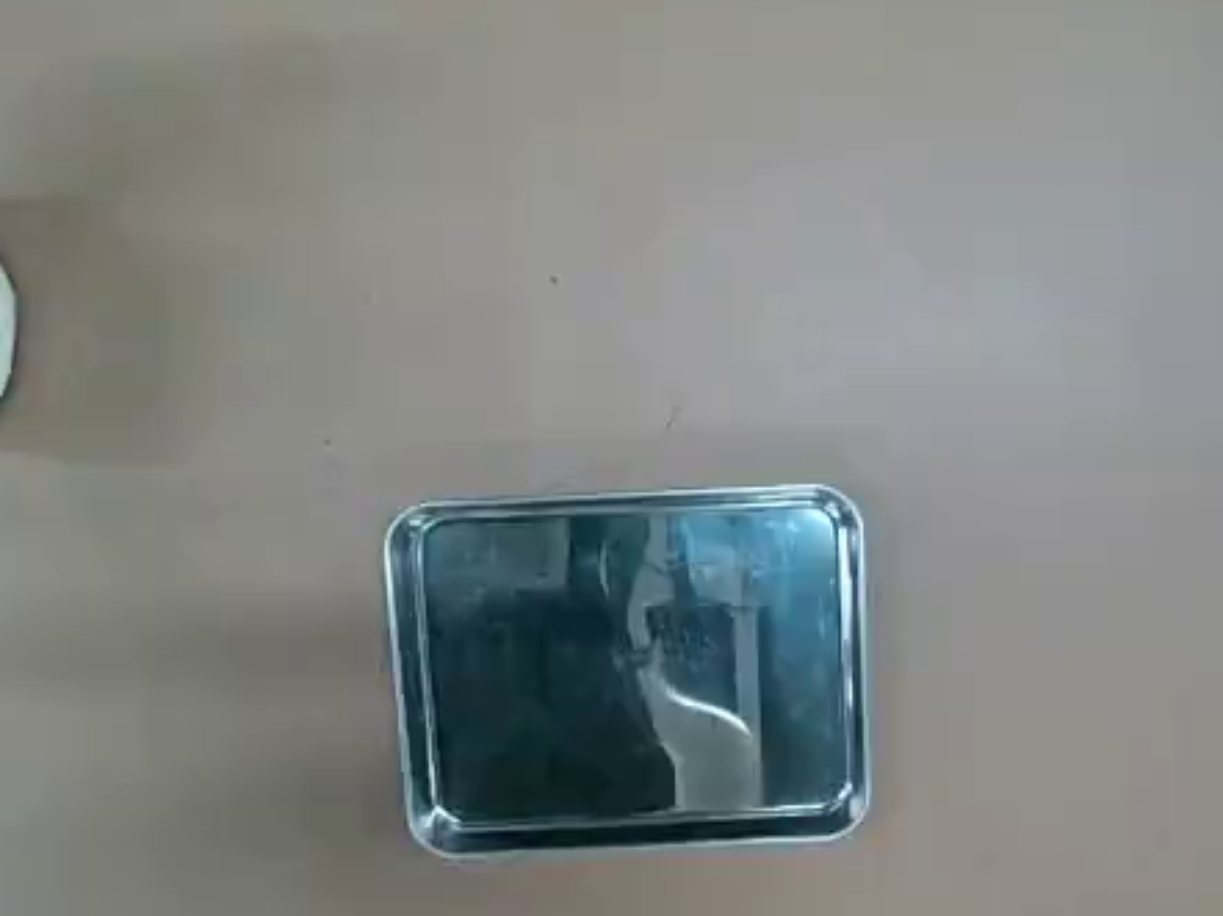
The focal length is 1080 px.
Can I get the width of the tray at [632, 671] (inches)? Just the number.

10.7

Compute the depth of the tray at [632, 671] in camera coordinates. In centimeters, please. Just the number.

61.4

